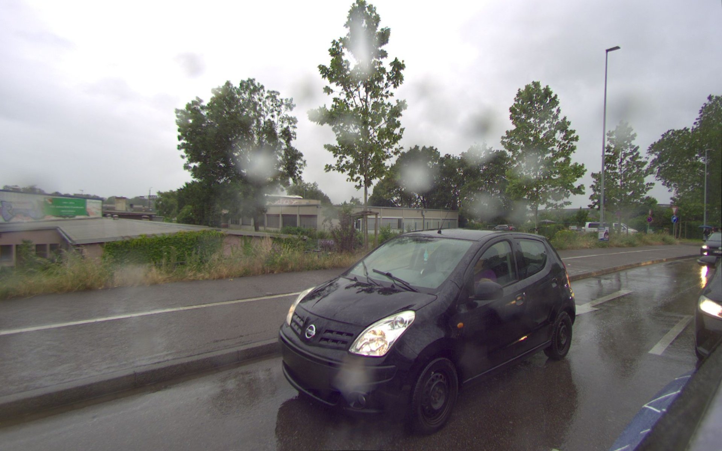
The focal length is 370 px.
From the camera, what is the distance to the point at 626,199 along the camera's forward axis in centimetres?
2731

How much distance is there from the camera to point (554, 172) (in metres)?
21.0

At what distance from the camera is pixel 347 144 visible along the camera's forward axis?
11.4 metres

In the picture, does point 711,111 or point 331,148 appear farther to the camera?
point 711,111

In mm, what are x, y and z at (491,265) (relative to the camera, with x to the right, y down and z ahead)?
(1413, 443, 3894)

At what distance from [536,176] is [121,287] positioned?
20542 millimetres

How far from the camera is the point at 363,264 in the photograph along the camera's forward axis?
4060 millimetres

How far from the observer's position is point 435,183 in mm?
72284

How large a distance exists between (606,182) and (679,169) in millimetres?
34556

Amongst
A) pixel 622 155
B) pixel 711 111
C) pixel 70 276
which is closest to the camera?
pixel 70 276

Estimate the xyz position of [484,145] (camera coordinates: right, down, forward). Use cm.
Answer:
(2305, -1305, 6697)

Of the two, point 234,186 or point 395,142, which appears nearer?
point 395,142

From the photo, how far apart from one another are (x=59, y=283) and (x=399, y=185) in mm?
75357

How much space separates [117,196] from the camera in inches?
2312

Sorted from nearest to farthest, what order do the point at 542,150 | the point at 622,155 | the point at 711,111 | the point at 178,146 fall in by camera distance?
1. the point at 542,150
2. the point at 622,155
3. the point at 178,146
4. the point at 711,111

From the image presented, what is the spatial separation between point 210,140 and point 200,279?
2398cm

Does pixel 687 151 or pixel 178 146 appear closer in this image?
pixel 178 146

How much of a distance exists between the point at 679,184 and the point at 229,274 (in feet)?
194

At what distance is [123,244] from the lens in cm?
1683

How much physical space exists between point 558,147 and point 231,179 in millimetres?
25201

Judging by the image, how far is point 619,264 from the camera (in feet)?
45.2

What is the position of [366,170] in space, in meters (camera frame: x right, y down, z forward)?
(0.35, -1.65, 12.55)

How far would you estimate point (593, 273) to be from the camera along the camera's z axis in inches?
456
